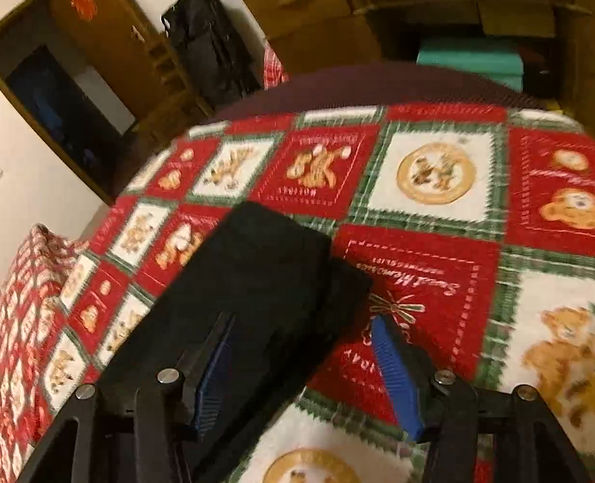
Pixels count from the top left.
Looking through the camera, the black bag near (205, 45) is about 1.117 m away.
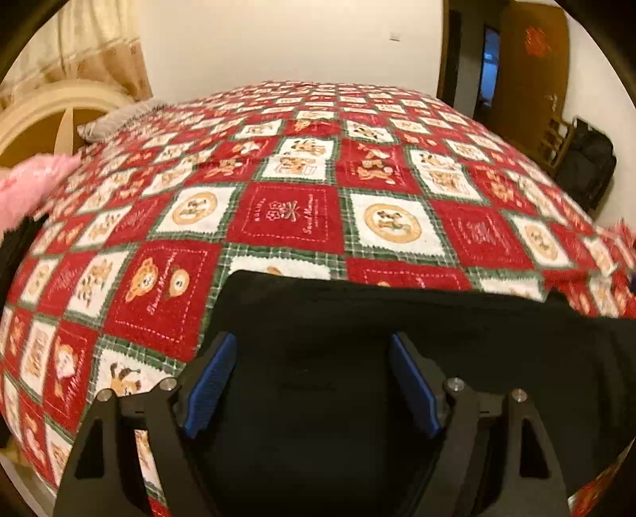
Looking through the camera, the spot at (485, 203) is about 0.208 m away.
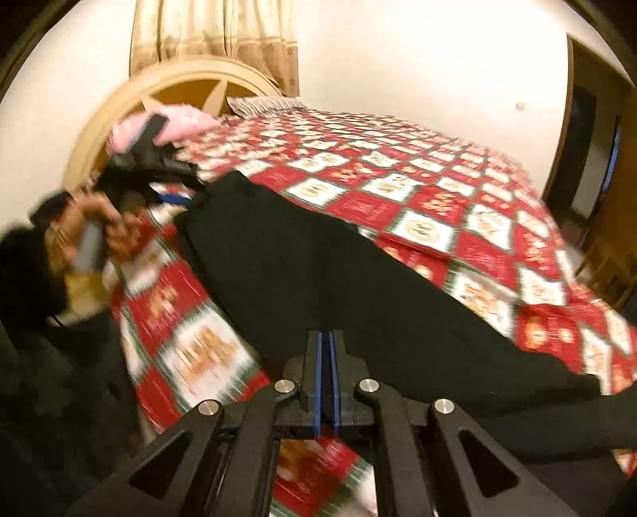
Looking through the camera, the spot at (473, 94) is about 1.281 m away.
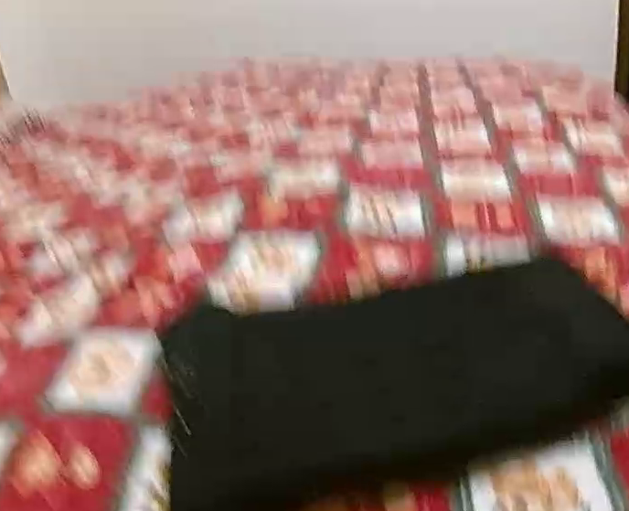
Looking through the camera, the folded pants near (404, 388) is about 0.277 m away.
